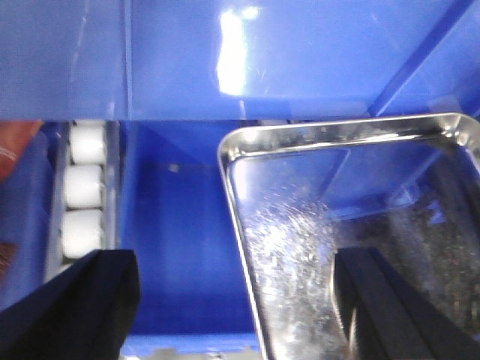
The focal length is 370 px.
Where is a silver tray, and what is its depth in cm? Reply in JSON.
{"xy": [337, 130], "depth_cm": 31.6}
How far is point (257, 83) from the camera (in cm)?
30.3
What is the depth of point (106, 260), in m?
0.103
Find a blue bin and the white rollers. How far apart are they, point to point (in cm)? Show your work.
Blue bin: pixel (180, 226), depth ≈ 81.1 cm
White rollers: pixel (84, 187), depth ≈ 28.3 cm
Difference in the image plane ≈ 11.8 cm
Depth difference = 81.1 − 28.3 = 52.8 cm
Straight-line distance = √(difference in the image plane² + depth difference²) = √(11.8² + 52.8²) = 54.1 cm
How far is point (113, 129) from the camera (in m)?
0.282
